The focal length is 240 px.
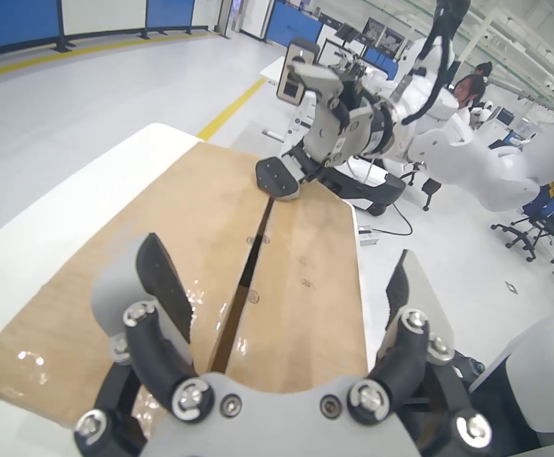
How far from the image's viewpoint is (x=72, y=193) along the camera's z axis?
1.267ft

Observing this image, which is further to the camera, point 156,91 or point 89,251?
point 156,91

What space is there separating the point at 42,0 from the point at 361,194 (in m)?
3.015

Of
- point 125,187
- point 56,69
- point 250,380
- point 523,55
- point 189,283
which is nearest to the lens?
point 250,380

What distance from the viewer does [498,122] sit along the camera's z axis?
11.242 feet

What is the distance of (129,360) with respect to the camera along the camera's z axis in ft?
0.248

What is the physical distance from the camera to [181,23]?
3633 mm

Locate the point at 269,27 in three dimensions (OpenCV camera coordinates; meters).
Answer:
(-0.180, -4.243, 5.003)

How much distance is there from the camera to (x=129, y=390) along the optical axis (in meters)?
0.072

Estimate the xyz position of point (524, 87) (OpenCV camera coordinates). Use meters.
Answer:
(5.050, -2.917, 4.363)

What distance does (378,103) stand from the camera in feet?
0.860

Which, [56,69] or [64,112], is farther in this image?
[56,69]

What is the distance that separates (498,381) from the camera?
1.485ft

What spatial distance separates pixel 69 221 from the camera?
352 mm

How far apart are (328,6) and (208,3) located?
2.508 m

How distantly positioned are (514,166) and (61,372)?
56.6cm

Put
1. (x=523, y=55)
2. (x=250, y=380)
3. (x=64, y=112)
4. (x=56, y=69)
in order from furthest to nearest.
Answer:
(x=523, y=55) > (x=56, y=69) > (x=64, y=112) > (x=250, y=380)

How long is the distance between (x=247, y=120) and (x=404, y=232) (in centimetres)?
185.9

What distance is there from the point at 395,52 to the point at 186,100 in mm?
4599

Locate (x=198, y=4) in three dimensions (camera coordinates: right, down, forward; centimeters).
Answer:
(-126.2, -356.1, 371.3)

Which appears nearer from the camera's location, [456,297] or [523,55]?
[456,297]

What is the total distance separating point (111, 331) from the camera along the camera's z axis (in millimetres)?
80

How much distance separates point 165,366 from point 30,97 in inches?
91.88
